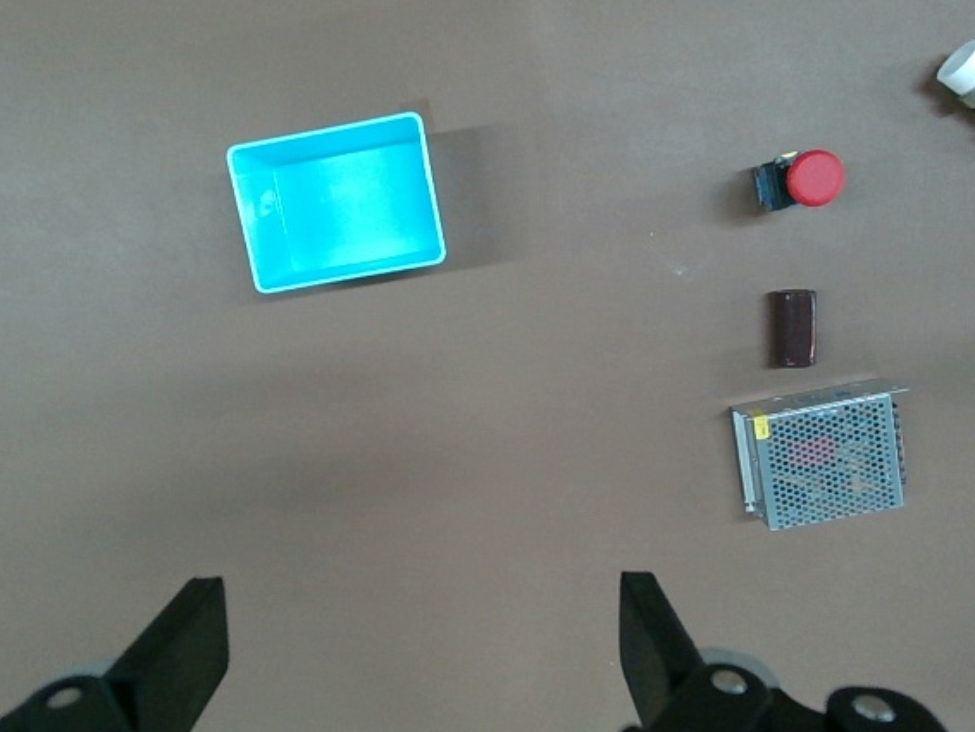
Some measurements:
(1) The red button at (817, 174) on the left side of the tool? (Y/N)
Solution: N
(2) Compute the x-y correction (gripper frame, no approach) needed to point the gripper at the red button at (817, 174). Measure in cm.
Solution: 25.2 cm right, 14.9 cm up.
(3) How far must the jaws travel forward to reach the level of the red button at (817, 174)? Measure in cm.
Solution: About 31.1 cm.
